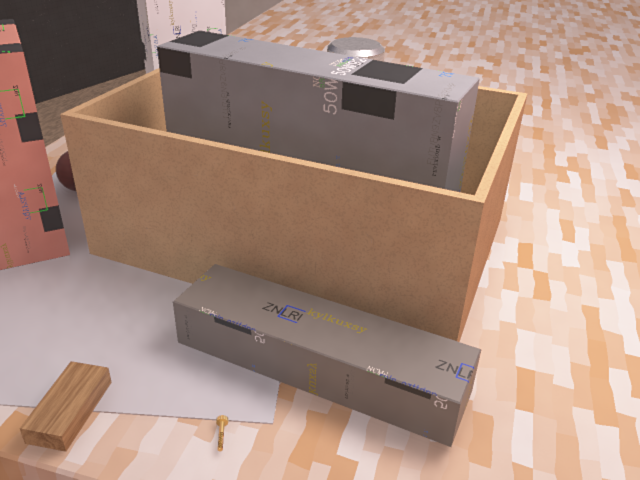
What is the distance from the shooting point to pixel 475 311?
458 mm

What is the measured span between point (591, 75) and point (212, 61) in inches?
28.42

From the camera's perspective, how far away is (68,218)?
1.808ft

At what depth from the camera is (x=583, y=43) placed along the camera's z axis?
3.600 feet

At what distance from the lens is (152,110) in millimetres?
529

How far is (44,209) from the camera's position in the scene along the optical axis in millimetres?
474

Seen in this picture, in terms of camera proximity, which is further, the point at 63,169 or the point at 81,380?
the point at 63,169

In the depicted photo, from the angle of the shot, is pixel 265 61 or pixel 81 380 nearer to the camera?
pixel 81 380

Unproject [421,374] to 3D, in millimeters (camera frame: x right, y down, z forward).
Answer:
(57, 76, 350)

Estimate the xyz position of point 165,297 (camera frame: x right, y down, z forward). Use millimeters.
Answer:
(-115, 43, 461)

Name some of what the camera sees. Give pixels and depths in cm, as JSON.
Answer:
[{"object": "bolt", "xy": [221, 424], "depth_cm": 35.8}]

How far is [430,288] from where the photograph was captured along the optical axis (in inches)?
15.40

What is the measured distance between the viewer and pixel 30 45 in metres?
3.140

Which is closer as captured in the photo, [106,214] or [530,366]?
[530,366]

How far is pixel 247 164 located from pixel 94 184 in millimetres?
138

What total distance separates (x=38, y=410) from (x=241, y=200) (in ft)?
0.575

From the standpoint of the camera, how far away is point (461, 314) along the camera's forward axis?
39.2cm

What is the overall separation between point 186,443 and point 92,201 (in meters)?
0.213
